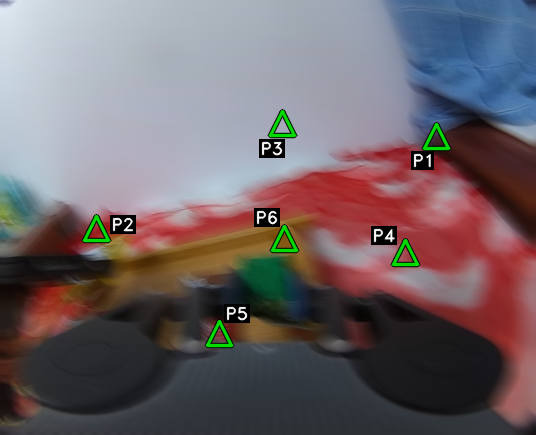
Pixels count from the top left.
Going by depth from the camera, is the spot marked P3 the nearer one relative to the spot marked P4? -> No.
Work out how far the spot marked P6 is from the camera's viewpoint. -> 261 millimeters.
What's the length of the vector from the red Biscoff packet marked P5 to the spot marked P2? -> 583 millimeters.
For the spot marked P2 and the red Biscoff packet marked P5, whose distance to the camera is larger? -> The spot marked P2.
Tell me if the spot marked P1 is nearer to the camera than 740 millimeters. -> Yes.
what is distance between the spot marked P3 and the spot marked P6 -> 285 millimeters.
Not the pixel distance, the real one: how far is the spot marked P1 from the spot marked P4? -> 281 millimeters.
